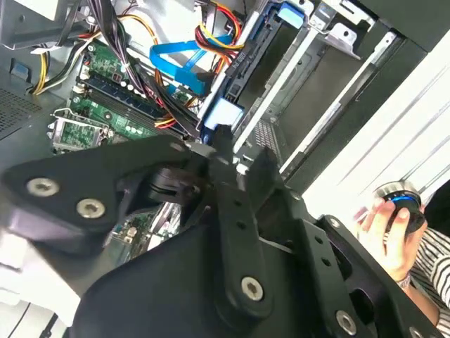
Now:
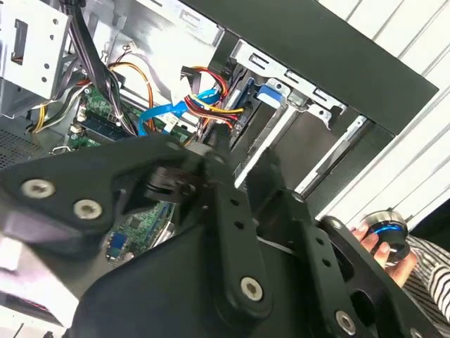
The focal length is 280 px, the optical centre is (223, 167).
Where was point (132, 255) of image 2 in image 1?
[135, 231]
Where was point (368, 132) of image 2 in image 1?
[397, 50]
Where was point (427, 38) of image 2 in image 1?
out of view
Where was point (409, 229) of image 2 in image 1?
[423, 201]
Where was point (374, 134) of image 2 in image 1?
[404, 53]
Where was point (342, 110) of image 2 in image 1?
[369, 26]
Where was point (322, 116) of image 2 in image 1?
[346, 38]
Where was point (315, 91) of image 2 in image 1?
[341, 3]
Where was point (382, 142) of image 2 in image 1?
[413, 61]
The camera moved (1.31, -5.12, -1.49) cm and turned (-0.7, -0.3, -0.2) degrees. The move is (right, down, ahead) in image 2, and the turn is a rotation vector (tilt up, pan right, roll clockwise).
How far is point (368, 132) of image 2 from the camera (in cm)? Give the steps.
Match in image 1: (397, 50)
Lens distortion: small
Without the rotation = (397, 50) rotated by (0.7, 0.3, 0.2) degrees = (400, 46)
Shift in y = 46 - 132 = -86 px
Pixels from centre = 46 - 167 = -121 px
Depth = (focal length · move down - pixels from centre · move ahead) / shift = (280 · (-5.12) - (-121) · (-1.49)) / (-86) = (-1433.6 - 180.29) / (-86) = -1613.89 / (-86) = 18.8 cm
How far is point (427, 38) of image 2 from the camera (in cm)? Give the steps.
Match in image 1: out of view, so can't triangulate
Estimated depth ≈ 31.3 cm
